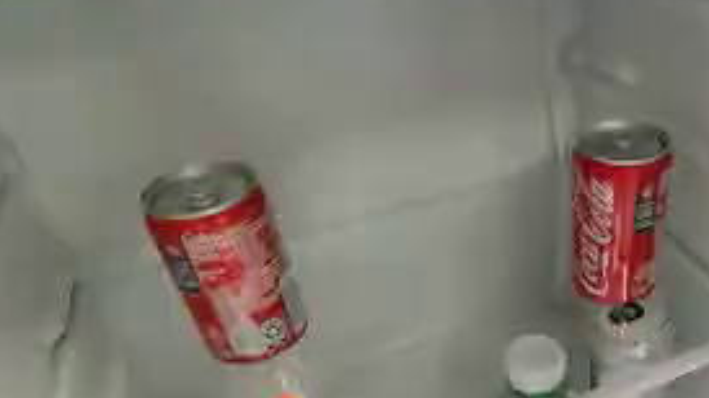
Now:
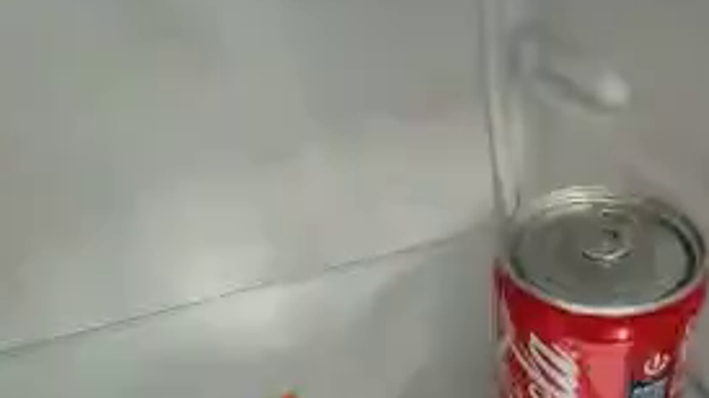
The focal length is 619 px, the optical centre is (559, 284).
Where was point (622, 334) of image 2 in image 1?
[633, 174]
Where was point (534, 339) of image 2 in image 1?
[593, 180]
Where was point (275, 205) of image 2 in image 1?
[423, 152]
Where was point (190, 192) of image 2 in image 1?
[378, 143]
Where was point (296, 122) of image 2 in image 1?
[437, 101]
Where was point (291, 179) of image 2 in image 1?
[433, 136]
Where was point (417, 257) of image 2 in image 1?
[503, 188]
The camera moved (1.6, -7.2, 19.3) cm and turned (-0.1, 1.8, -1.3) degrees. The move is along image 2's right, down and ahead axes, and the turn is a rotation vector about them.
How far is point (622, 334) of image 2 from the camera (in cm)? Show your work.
In image 1: (633, 174)
Lens distortion: small
Without the rotation = (633, 174) rotated by (0.1, -1.8, 1.3) degrees = (616, 175)
Disparity in y = 175 - 334 = -159 px
Pixels from centre = 175 - 284 = -109 px
Depth = (focal length × move down - pixels from centre × move ahead) / disparity = (619 × (-7.2) - (-109) × 19.3) / (-159) = (-4456.8 - (-2103.7)) / (-159) = -2353.1 / (-159) = 14.8 cm
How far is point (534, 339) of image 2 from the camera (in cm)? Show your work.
In image 1: (593, 180)
Lens distortion: small
Without the rotation = (593, 180) rotated by (0.1, -1.8, 1.3) degrees = (576, 180)
Disparity in y = 180 - 339 = -159 px
Pixels from centre = 180 - 284 = -104 px
Depth = (focal length × move down - pixels from centre × move ahead) / disparity = (619 × (-7.2) - (-104) × 19.3) / (-159) = (-4456.8 - (-2007.2)) / (-159) = -2449.6 / (-159) = 15.4 cm
